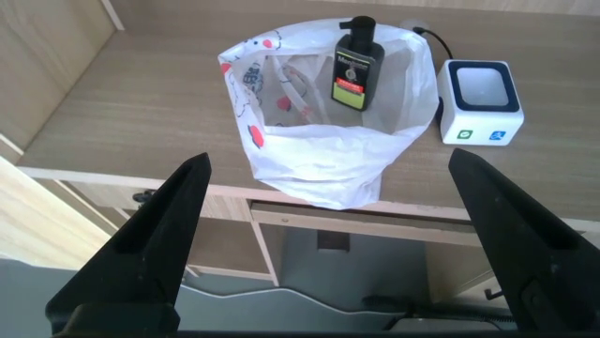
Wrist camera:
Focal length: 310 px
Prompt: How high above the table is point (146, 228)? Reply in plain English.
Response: It's 262 mm up.

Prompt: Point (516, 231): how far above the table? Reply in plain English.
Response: It's 263 mm up.

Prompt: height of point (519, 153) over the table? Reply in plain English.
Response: It's 0 mm up.

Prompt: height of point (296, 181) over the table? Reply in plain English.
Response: Its height is 42 mm.

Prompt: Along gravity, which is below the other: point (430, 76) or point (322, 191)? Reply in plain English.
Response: It's point (322, 191).

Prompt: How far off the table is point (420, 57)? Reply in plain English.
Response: It's 71 mm up.

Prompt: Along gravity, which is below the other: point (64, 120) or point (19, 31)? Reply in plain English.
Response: Point (64, 120) is lower.

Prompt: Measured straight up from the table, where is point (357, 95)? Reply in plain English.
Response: It's 33 mm up.

